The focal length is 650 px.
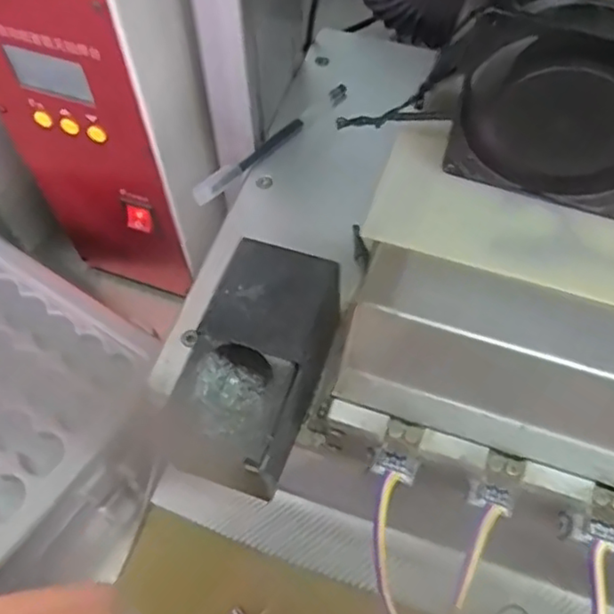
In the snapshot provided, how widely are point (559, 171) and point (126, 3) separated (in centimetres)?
23.0

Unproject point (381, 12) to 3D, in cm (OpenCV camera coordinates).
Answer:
(6.6, -26.4, 58.7)

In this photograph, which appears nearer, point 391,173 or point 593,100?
point 593,100

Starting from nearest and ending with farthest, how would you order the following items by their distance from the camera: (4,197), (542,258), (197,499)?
(542,258) < (197,499) < (4,197)

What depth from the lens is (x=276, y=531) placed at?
0.439m

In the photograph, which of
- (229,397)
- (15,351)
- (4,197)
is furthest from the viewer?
(4,197)

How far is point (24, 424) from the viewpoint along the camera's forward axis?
0.455 meters

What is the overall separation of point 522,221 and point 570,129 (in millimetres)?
47

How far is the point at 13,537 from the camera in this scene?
0.400 m

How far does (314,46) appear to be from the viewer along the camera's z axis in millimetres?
513

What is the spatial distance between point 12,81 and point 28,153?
0.248ft

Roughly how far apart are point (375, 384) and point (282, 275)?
0.235 ft

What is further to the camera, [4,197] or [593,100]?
[4,197]

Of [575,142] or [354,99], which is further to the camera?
[354,99]

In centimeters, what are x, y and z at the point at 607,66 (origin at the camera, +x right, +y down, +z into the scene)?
(12.1, -9.7, 26.5)

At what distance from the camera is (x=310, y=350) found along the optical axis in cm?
31.6

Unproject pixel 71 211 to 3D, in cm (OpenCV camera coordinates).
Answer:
(-20.0, -8.1, 55.0)

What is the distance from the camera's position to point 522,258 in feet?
1.007

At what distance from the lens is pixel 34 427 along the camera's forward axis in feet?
1.494

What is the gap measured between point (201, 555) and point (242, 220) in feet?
0.739

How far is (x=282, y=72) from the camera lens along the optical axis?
1.548ft

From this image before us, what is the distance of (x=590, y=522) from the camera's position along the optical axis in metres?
0.278

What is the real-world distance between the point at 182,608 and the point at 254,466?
0.195 metres
